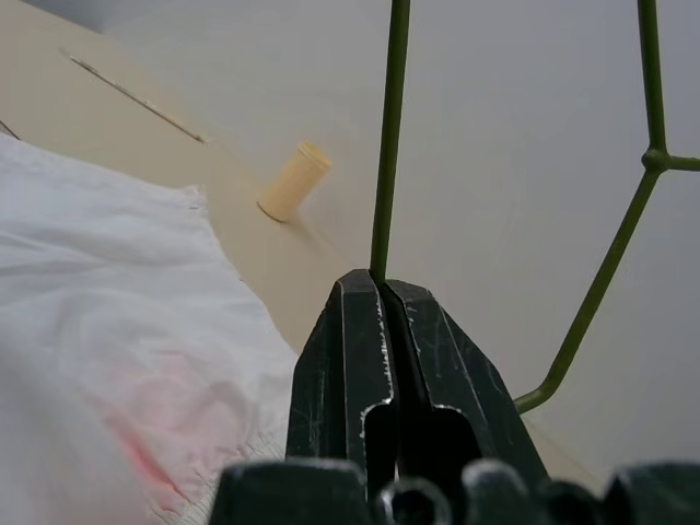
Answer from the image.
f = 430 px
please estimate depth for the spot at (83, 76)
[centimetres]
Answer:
62.9 cm
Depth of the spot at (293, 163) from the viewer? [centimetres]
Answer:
63.1 cm
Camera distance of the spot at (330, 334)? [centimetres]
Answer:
7.0 cm
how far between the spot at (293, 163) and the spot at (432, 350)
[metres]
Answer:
0.591 m
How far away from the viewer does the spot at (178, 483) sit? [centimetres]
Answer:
21.5 cm
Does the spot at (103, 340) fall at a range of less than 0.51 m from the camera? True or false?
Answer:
True
